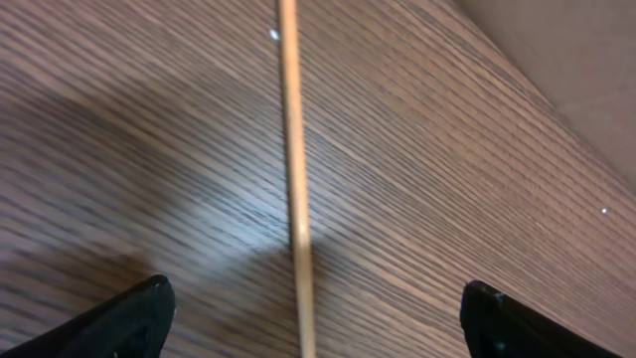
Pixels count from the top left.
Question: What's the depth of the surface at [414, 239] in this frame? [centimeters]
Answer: Roughly 16.7 cm from the viewpoint.

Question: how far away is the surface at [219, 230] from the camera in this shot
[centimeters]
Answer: It's 12.8 cm away.

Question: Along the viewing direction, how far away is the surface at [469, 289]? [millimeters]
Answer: About 93 mm from the camera.

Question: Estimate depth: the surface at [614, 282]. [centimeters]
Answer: It's 24.0 cm away.

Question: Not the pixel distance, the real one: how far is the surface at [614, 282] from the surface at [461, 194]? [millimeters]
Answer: Around 166 mm, point to point.

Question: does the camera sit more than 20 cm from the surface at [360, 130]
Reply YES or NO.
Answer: NO

